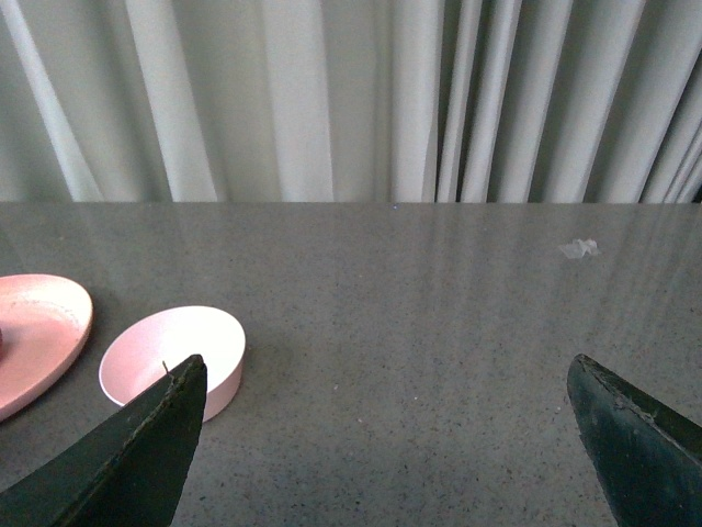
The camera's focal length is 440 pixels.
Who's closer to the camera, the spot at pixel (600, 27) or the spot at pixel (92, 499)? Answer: spot at pixel (92, 499)
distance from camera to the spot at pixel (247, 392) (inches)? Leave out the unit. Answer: 15.2
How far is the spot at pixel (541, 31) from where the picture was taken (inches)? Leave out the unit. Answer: 21.8
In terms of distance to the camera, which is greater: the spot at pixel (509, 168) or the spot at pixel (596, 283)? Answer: spot at pixel (509, 168)
